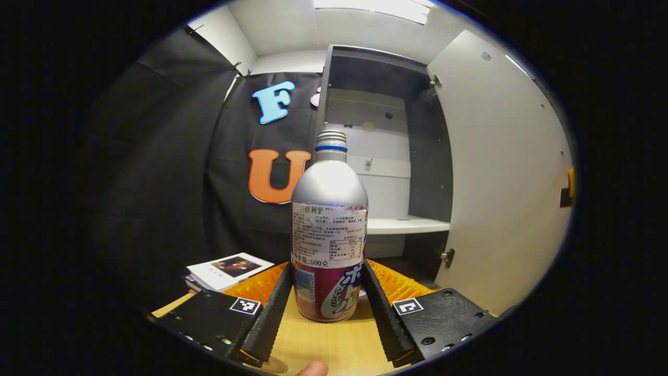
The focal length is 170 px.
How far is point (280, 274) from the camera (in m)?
0.113
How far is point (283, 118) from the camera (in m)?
0.809
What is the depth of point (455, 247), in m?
0.305
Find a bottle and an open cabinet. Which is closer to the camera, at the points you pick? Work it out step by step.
Bottle: pixel (329, 230), depth ≈ 9.9 cm
Open cabinet: pixel (386, 156), depth ≈ 62.2 cm
Comparison: 9.9 < 62.2
Closer to the camera: bottle
